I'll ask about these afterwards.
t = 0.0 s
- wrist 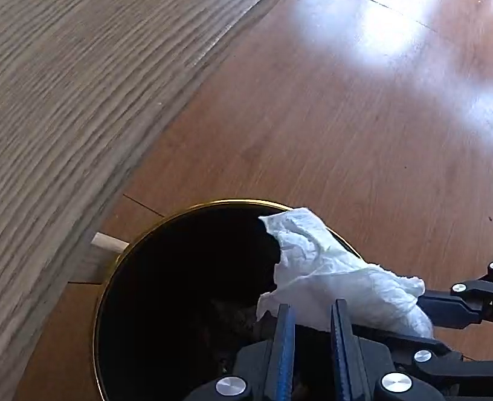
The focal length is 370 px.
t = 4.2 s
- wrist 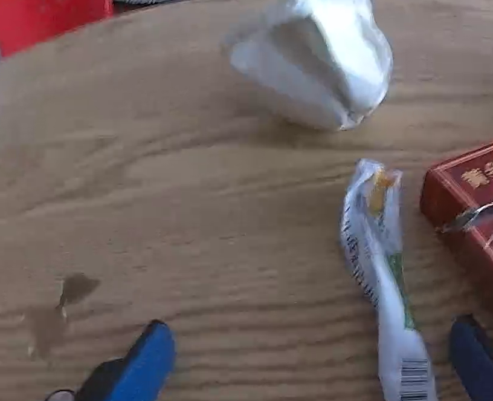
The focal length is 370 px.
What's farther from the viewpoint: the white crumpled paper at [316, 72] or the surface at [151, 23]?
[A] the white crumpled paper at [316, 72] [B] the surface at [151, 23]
[B] the surface at [151, 23]
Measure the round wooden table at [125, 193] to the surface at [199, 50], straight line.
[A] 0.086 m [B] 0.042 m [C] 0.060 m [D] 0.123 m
[D] 0.123 m
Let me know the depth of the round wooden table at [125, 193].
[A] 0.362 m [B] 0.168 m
[B] 0.168 m
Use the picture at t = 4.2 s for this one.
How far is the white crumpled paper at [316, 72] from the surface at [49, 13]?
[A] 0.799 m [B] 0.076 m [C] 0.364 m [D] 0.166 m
[A] 0.799 m
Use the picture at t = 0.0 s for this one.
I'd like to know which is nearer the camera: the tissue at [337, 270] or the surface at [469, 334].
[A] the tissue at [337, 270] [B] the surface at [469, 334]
[A] the tissue at [337, 270]
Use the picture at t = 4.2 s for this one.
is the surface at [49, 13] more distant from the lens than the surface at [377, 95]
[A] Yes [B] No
[A] Yes
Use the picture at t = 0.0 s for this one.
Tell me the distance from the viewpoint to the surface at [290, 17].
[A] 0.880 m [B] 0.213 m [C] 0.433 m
[A] 0.880 m
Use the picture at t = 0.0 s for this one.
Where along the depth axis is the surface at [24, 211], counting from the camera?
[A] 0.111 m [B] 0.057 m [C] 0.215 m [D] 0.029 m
[A] 0.111 m
